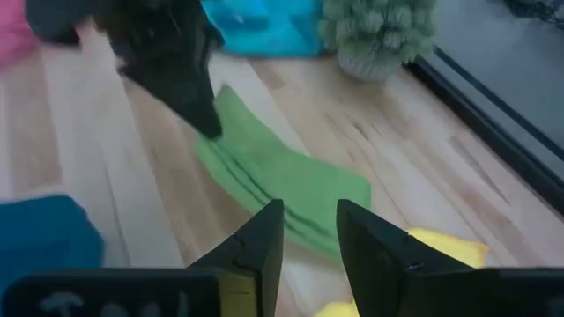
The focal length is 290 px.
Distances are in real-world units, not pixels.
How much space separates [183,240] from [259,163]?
0.359ft

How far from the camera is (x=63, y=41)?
0.138 metres

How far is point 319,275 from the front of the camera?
275mm

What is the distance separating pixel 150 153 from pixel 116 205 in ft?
0.224

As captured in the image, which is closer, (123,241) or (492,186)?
(123,241)

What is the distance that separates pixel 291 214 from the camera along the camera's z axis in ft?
0.958

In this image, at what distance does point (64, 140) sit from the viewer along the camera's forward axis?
33.1 cm

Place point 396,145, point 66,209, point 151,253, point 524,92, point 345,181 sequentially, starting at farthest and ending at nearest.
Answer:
point 524,92, point 396,145, point 345,181, point 151,253, point 66,209

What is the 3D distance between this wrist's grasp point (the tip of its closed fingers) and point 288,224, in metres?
0.185

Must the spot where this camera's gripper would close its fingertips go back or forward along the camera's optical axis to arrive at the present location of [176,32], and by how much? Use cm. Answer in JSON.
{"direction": "forward", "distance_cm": 7.1}

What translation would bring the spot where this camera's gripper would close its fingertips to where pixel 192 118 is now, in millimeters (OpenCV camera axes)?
(-79, -50, 107)

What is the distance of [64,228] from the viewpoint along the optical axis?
0.263 metres

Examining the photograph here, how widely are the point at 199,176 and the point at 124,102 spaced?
0.503ft

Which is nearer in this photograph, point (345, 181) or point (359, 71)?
point (345, 181)

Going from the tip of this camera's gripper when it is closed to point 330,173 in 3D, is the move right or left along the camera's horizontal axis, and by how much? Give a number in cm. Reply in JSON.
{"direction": "right", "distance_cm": 4.3}

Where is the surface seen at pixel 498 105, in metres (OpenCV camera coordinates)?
(1.261, -0.325, 1.663)

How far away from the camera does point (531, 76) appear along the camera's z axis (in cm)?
183.8

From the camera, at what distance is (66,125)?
0.342m

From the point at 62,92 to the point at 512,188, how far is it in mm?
582

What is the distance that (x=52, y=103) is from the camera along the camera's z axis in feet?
1.174

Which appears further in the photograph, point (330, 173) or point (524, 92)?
point (524, 92)

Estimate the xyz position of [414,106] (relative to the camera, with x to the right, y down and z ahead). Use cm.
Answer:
(18.8, -7.8, 40.9)

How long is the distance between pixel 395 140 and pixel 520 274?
0.359 metres

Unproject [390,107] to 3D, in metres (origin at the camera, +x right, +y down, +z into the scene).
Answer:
(0.151, -0.074, 0.403)

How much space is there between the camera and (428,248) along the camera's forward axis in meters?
0.066

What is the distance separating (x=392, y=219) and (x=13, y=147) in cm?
43.2

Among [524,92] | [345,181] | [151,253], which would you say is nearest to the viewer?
[151,253]
